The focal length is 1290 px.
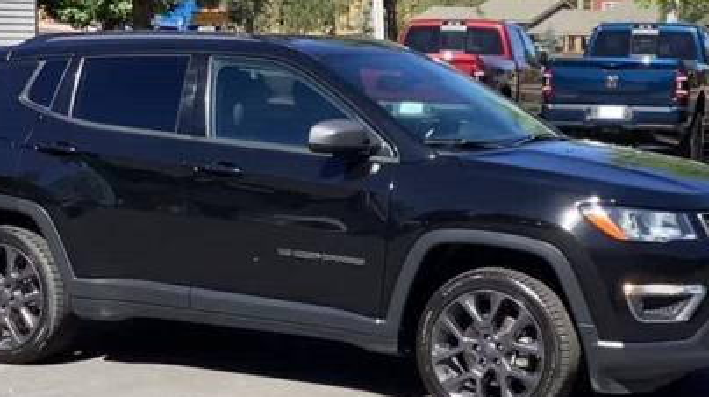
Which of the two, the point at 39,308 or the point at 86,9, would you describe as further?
the point at 86,9

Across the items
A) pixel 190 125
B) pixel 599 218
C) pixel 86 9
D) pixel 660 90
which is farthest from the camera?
pixel 86 9

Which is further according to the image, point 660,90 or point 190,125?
point 660,90

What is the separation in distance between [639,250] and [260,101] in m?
2.01

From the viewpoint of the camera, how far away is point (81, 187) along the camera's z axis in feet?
21.5

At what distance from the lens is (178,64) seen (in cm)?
650

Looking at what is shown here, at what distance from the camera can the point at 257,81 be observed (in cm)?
632

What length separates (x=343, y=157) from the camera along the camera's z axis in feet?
19.4

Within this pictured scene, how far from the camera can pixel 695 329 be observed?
5465 millimetres

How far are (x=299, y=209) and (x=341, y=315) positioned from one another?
1.72ft

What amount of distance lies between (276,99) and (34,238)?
1571 mm

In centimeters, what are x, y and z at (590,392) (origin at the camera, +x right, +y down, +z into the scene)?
(117, 96, 639)

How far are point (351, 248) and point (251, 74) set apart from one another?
3.53ft

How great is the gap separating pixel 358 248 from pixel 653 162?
4.83 ft

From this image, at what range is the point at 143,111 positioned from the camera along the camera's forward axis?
655 cm

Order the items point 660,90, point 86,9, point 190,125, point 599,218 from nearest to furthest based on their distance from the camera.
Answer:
point 599,218 → point 190,125 → point 660,90 → point 86,9

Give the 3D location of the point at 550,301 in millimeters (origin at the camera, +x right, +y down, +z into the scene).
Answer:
(841, 441, 5541)

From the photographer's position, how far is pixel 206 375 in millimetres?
6689

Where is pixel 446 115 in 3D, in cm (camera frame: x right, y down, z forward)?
(45, -41, 632)

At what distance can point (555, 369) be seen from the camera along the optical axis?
5538 mm

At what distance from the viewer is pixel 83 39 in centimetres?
694

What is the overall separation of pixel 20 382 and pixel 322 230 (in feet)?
6.13

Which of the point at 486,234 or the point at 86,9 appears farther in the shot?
the point at 86,9
